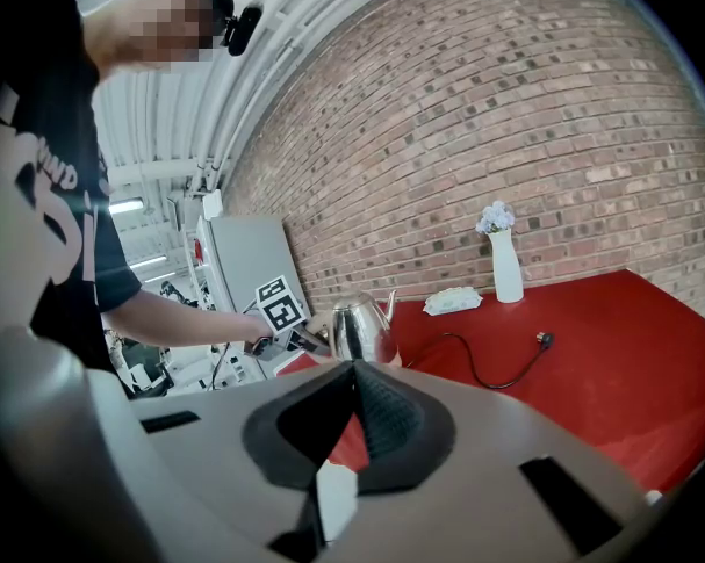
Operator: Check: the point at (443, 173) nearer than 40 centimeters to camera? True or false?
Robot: False
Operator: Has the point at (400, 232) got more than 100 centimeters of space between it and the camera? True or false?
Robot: False
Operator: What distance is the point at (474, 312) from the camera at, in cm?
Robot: Maybe 50.2 centimeters.
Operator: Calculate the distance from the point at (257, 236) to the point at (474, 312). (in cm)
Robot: 125.6 centimeters
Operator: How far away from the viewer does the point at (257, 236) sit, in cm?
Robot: Roughly 107.6 centimeters.
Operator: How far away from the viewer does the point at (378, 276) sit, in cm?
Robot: I'd say 91.4 centimeters.
